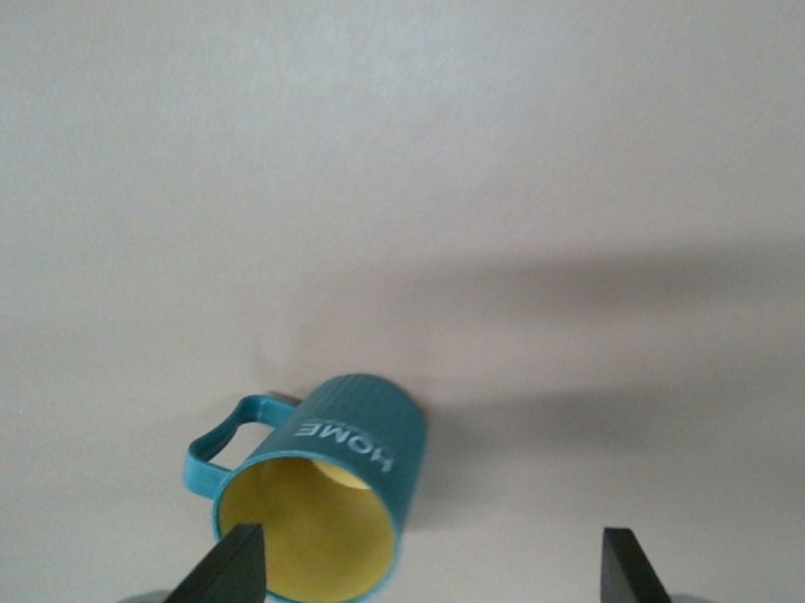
Q: How far is the cup at (334,498) from where the picture was taken?
(A) 21.1 cm
(B) 31.7 cm
A: (B)
Q: How much left-right adjustment before the fingers are lined up with the cup at (334,498)?
(A) 6.8 cm to the left
(B) 6.8 cm to the right
A: (A)
